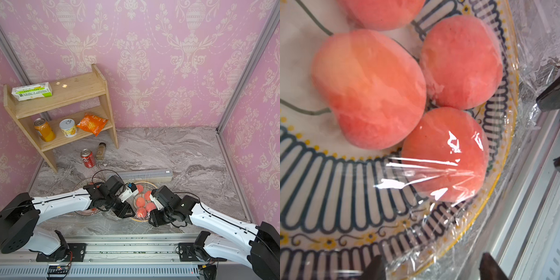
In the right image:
**Question:** I'd like the distance from the camera to the surface at (501, 28). I need it in centimetres. Round it. Number only.
**Answer:** 14

**Question:** Between the surface at (330, 5) and the surface at (516, 154), which is at greater depth?
**Answer:** surface at (516, 154)

**Question:** Please determine how far apart the surface at (478, 71) and the surface at (501, 28) are. I need it in centimetres. Round it. Number only.
**Answer:** 6

**Question:** Compute the depth of the surface at (328, 163) in camera coordinates. I need it in centimetres. Round it. Number only.
**Answer:** 11

**Question:** How much distance separates the camera from the surface at (478, 71) in centimetres? Round it. Number only.
**Answer:** 11

**Question:** What's the distance from my viewpoint to the surface at (301, 148) in centimetres? Round it. Number only.
**Answer:** 11

**Question:** Find out if the surface at (281, 21) is farther than 5 cm from the camera
**Answer:** yes

